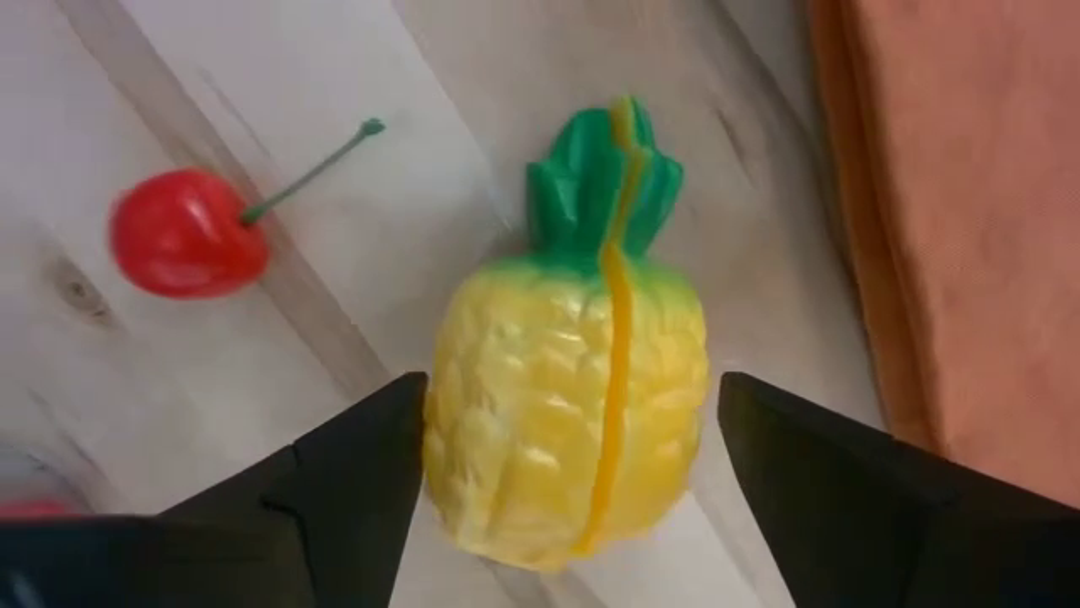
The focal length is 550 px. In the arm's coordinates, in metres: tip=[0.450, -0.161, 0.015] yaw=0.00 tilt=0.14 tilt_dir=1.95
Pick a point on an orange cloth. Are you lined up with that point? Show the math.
Orange cloth: pixel (950, 73)
Spot straight below the gripper: (593, 397)
Error right in the image ~ 0.060 m
Error up in the image ~ 0.060 m
Image right, in the arm's axes = (cos(yaw), sin(yaw)) = (cos(0.00), sin(0.00)) = (1.000, 0.000)
Image up, in the arm's axes = (-sin(yaw), cos(yaw)) = (0.000, 1.000)
Move = error right * image right + error up * image up = 0.060 * (1.000, 0.000) + 0.060 * (0.000, 1.000) = (0.060, 0.060) m
New position = tip + move = (0.450, -0.161) + (0.060, 0.060) = (0.510, -0.101) m
Length of the move = sqrt(0.060**2 + 0.060**2) = 0.085 m
Lined up (within 0.02 m)? 0.085 >= 0.02, so no
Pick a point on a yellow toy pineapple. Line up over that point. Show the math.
Yellow toy pineapple: pixel (567, 389)
Spot straight below the gripper: (593, 397)
Error right in the image ~ -0.005 m
Error up in the image ~ 0.012 m
Image right, in the arm's axes = (cos(yaw), sin(yaw)) = (cos(0.00), sin(0.00)) = (1.000, 0.000)
Image up, in the arm's axes = (-sin(yaw), cos(yaw)) = (0.000, 1.000)
Move = error right * image right + error up * image up = -0.005 * (1.000, 0.000) + 0.012 * (0.000, 1.000) = (-0.005, 0.012) m
New position = tip + move = (0.450, -0.161) + (-0.005, 0.012) = (0.445, -0.149) m
Length of the move = sqrt((-0.005)**2 + 0.012**2) = 0.013 m
Already lined up (within 0.02 m)? 0.013 < 0.02, so yes
